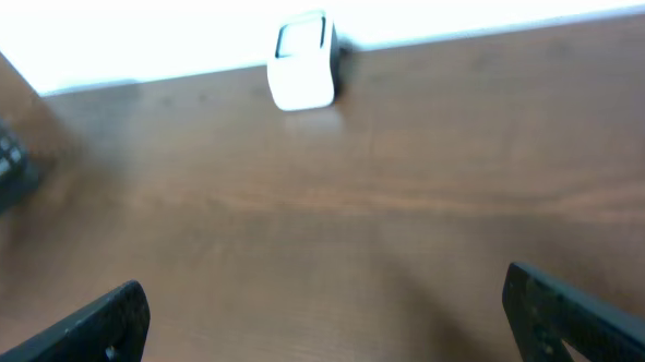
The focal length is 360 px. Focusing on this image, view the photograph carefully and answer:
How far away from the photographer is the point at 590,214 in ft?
0.896

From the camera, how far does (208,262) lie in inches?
13.33

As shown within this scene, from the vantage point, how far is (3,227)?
47.9 cm

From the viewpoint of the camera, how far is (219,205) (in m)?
0.393

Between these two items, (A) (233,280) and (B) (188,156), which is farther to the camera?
(B) (188,156)

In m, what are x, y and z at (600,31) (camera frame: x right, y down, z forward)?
(0.344, -0.186, 0.438)

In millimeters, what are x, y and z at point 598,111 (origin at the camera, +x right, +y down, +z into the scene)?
(267, -67, 345)

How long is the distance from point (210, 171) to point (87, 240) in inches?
6.38

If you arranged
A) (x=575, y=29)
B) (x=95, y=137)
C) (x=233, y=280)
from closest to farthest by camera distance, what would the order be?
(x=233, y=280) < (x=575, y=29) < (x=95, y=137)

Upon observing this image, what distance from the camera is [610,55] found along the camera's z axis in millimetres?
401

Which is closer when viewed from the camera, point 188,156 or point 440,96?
point 440,96

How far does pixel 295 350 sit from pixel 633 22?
53.6 centimetres

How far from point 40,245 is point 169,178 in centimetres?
17.3

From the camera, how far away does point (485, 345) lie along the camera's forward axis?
0.229 metres

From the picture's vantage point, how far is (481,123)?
37.5 centimetres

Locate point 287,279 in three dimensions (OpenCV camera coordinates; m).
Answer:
(-0.030, 0.084, 0.302)

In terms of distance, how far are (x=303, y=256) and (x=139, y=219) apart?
22.3 cm

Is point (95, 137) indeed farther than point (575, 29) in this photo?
Yes

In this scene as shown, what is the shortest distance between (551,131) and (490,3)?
0.233 metres

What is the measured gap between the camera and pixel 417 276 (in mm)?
274

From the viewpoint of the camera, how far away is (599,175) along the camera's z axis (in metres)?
0.296

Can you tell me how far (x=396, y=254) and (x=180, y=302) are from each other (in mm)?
194

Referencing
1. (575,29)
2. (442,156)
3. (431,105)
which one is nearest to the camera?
(442,156)
